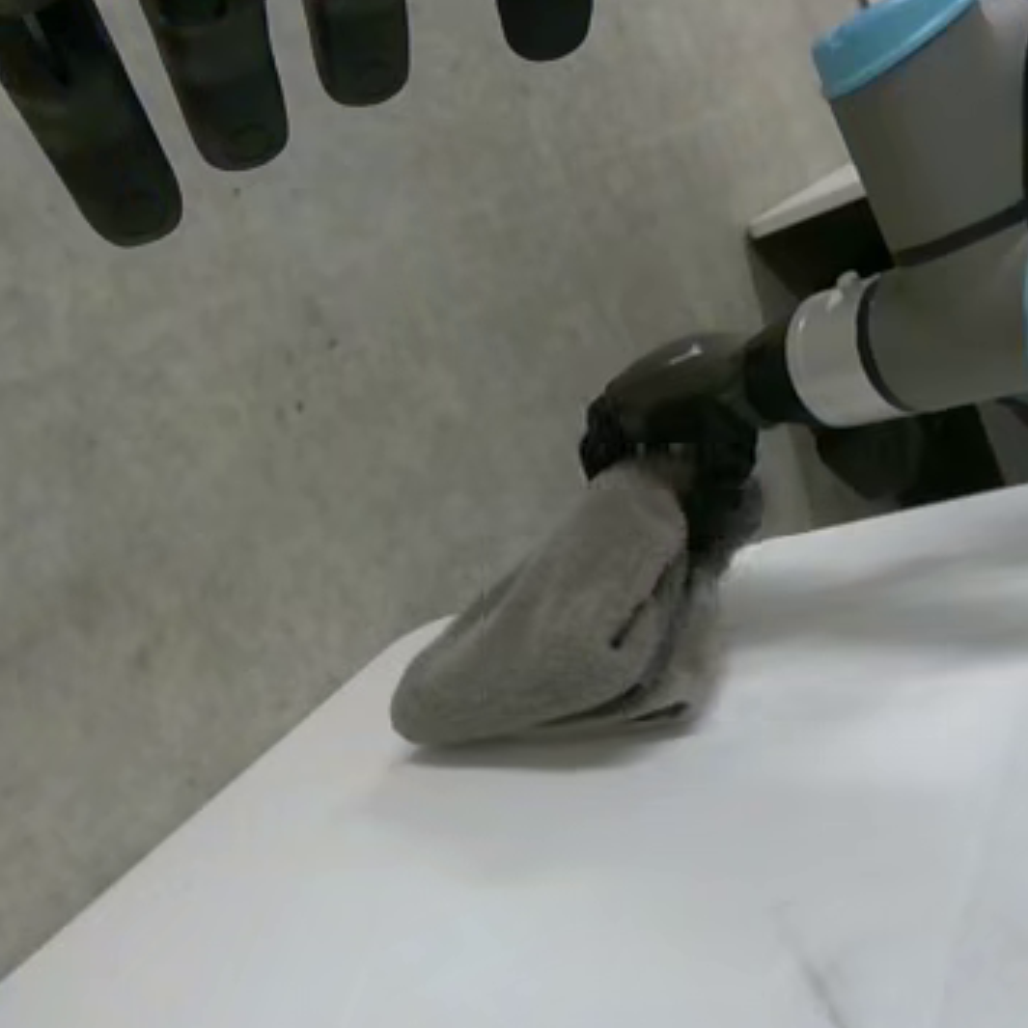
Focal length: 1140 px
Operator: If you measured the grey cloth with a tape, what would you get along its longest side?
Robot: Roughly 19.1 centimeters.
Operator: how wide would u say the grey cloth is
Robot: I'd estimate 11.5 centimeters.
Operator: For this image, determine the depth of the grey cloth.
Robot: The camera is 55.8 centimeters from the grey cloth.
